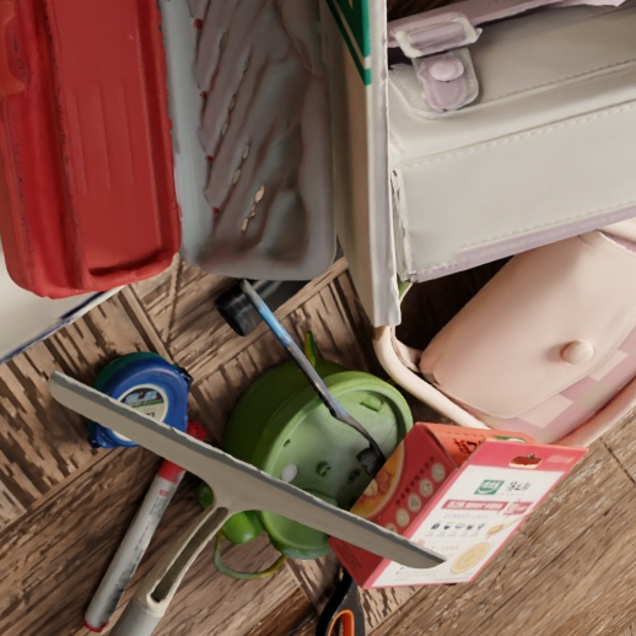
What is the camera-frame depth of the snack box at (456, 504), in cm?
69.6
